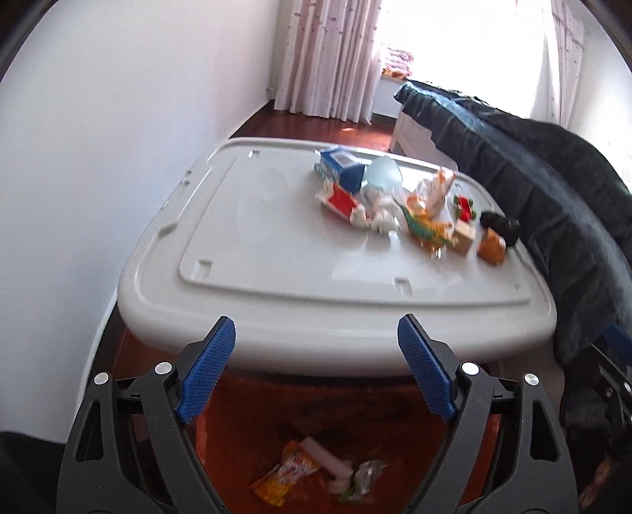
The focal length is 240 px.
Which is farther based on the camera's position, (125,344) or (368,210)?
(125,344)

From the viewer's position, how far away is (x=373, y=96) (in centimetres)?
163.0

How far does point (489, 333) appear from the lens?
0.23 m

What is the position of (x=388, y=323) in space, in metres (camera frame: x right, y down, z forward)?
(0.070, 0.066, 0.232)

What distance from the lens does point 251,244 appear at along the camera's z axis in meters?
0.28

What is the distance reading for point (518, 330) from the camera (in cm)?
23.0

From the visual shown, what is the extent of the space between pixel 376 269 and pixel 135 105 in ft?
2.17

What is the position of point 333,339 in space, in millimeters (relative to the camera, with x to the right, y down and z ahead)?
(13, 72, 205)

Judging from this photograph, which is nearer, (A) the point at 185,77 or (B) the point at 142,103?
(B) the point at 142,103

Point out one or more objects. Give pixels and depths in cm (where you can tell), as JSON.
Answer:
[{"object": "red-and-white packet", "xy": [342, 202], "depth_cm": 32.3}, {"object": "yellow wrapper", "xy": [284, 475]}, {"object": "green dinosaur toy", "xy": [427, 233], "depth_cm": 30.7}, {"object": "orange-lined bin", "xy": [356, 411], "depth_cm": 28.4}, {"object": "blue carton", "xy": [342, 168], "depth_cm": 33.6}, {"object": "white lid-like tabletop", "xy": [277, 277], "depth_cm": 25.1}]

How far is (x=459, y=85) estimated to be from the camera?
165.6cm

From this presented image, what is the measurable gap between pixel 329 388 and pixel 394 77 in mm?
2193

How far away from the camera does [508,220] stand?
324 millimetres

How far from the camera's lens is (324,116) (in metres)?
1.74

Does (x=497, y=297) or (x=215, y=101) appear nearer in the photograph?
(x=497, y=297)

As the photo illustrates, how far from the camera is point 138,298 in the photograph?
197 mm

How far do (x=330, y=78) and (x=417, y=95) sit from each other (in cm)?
90.5

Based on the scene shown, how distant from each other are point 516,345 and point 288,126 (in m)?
1.74
